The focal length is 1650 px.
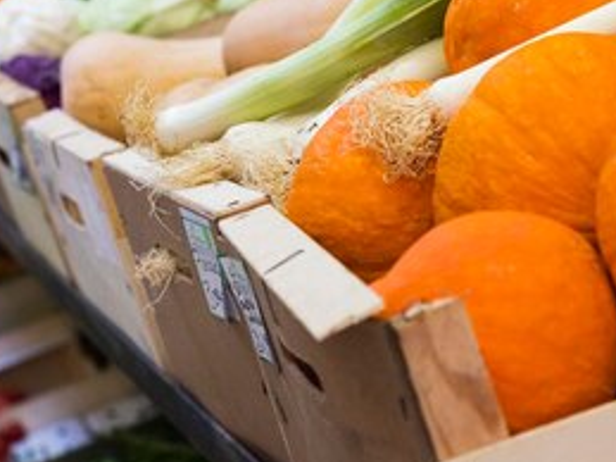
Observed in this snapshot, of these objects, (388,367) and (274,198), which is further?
(274,198)

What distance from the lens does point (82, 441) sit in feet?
9.43

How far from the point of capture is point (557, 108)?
967mm

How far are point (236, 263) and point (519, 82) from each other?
21 centimetres

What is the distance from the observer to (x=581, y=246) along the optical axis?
3.02 feet

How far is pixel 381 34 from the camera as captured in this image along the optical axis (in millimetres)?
1292

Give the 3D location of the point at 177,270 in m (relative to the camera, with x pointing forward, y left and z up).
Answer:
(1.25, 0.10, -0.03)

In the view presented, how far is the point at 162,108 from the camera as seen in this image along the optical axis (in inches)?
60.7

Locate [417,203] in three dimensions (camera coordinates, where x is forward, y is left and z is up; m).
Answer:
(1.07, -0.07, 0.02)

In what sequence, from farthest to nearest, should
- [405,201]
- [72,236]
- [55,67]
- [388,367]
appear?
[55,67] → [72,236] → [405,201] → [388,367]

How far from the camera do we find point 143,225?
1313mm

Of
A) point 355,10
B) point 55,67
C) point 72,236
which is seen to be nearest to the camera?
point 355,10

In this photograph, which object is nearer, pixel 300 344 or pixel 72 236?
pixel 300 344

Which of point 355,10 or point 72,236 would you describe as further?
point 72,236

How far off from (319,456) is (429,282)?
0.17 meters

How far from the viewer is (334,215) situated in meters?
1.08

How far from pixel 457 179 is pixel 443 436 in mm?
262

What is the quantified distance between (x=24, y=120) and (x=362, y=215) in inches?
34.5

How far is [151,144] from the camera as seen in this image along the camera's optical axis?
4.79 feet

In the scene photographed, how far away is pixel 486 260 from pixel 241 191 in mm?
267

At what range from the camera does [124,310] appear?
1597mm

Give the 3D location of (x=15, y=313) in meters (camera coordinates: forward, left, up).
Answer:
(3.78, 0.66, -0.19)

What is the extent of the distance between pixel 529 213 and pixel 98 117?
105 cm
